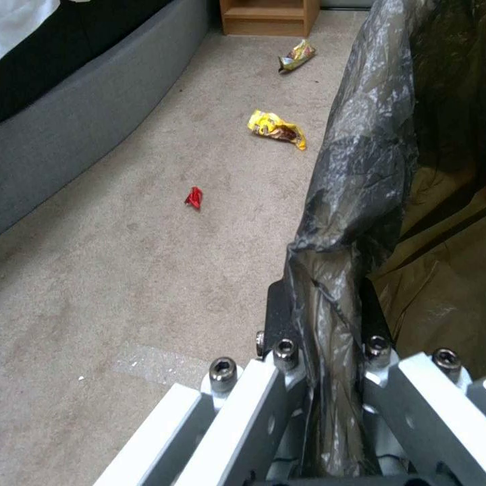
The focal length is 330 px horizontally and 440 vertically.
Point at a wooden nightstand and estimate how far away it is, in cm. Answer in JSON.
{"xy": [266, 22], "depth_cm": 127.7}
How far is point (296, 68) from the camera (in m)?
1.095
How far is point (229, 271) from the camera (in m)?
0.615
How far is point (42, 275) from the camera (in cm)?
63.2
